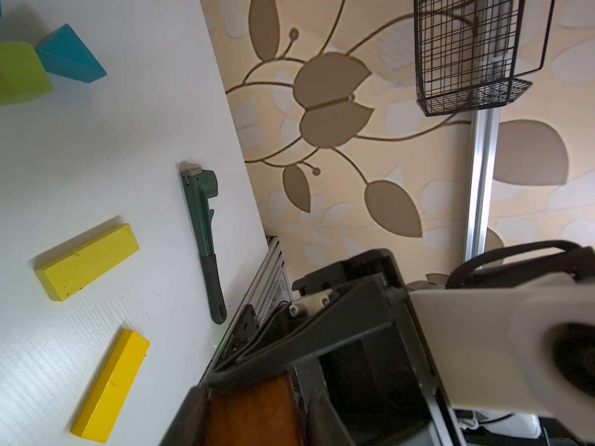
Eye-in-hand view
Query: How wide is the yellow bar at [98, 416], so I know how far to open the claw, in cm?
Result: around 3.2 cm
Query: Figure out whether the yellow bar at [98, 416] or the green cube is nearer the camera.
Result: the green cube
